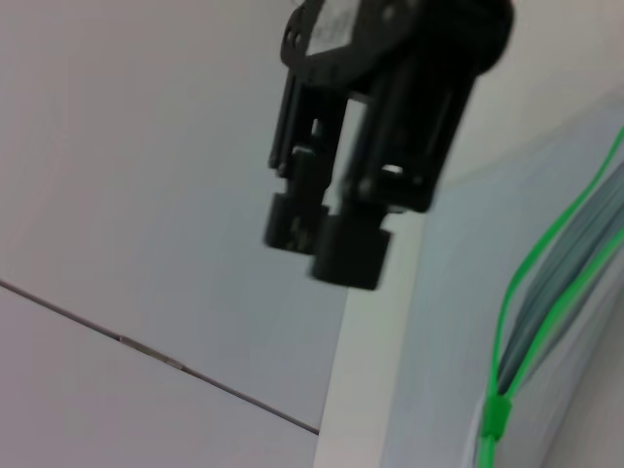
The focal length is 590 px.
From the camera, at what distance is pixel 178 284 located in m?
0.418

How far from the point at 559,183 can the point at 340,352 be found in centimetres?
21.2

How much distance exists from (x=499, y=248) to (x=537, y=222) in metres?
0.030

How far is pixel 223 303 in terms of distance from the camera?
1.432ft

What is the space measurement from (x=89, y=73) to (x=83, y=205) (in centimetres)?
10.6

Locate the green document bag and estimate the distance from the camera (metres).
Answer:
(438, 321), 0.405 metres

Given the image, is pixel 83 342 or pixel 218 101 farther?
pixel 218 101

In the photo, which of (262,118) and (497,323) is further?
(262,118)

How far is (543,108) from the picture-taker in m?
0.431

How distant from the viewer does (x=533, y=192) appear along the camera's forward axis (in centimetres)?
39.3

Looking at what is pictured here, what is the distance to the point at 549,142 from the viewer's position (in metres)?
0.405

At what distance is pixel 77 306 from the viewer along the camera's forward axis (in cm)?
36.9

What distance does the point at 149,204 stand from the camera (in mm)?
427

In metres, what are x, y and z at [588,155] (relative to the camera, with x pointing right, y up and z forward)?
(0.174, 0.050, 0.368)

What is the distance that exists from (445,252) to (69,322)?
0.856 ft

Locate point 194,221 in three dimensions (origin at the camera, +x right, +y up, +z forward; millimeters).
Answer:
(-83, 11, 446)

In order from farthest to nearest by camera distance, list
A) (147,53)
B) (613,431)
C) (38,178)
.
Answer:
(147,53) → (38,178) → (613,431)

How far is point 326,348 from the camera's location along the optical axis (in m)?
0.483
